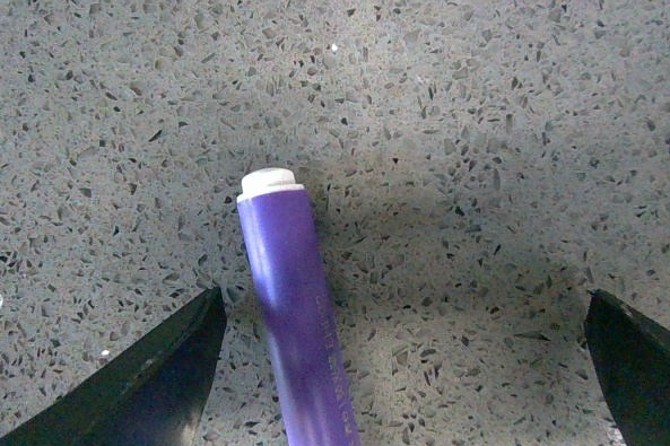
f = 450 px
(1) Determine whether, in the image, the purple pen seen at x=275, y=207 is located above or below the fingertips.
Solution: Above
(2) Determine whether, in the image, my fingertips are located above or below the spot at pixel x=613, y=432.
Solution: Above
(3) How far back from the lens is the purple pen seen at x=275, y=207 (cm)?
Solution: 9.3 cm
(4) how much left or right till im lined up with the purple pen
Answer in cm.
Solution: Left by 2.7 cm
